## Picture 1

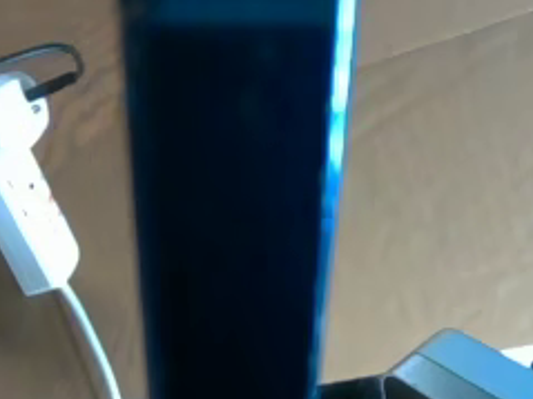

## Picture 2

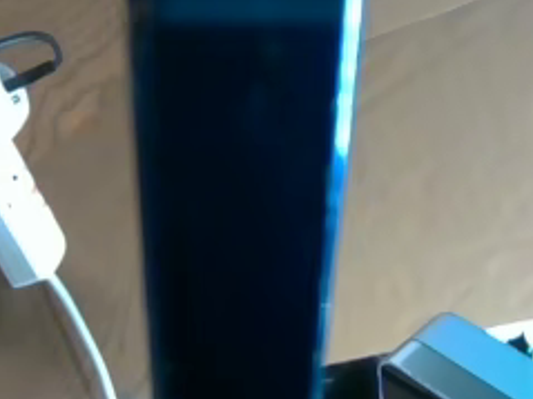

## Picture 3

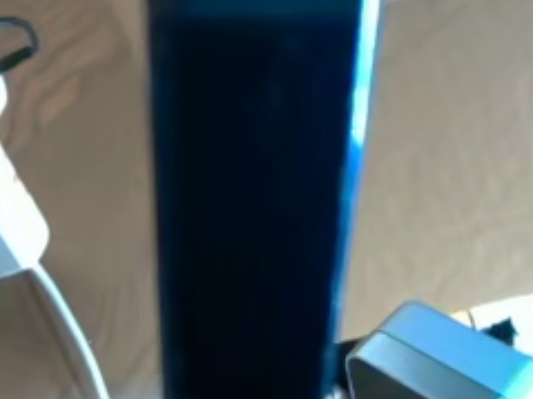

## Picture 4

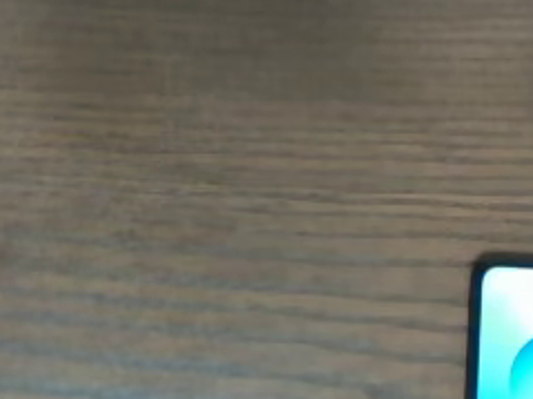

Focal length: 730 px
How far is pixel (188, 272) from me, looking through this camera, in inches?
11.6
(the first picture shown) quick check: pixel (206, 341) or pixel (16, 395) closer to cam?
pixel (206, 341)
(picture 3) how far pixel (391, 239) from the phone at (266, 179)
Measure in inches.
35.5
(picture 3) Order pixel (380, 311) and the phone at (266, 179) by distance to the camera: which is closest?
phone at (266, 179)
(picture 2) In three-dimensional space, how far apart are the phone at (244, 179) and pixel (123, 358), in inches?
24.1
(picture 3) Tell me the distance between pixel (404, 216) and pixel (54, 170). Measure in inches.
18.0
